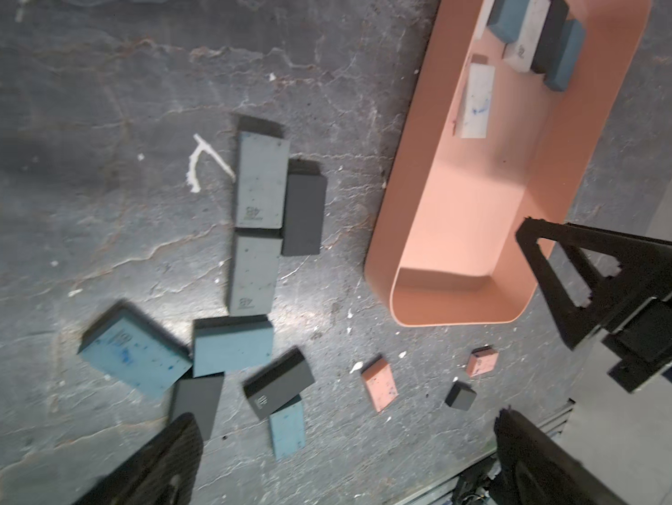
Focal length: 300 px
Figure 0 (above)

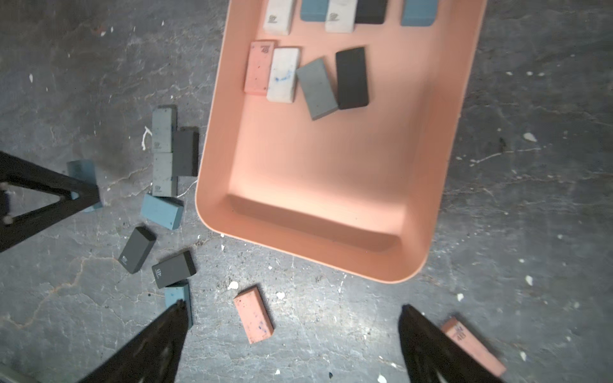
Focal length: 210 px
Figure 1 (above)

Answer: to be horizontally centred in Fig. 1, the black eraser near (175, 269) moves right.
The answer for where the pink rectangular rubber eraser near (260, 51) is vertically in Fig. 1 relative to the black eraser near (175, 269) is up.
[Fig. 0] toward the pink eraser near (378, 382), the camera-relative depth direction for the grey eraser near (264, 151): farther
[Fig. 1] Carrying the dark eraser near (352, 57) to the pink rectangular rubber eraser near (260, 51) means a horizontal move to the left in the frame.
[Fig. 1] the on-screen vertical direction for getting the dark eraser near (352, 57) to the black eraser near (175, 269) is down
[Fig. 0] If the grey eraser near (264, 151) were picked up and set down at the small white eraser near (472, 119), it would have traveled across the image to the right.
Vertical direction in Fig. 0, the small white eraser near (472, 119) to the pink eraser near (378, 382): down.
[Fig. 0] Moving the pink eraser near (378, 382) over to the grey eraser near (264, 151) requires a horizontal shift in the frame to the left.
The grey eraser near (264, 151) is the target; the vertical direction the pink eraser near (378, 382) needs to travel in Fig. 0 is up.
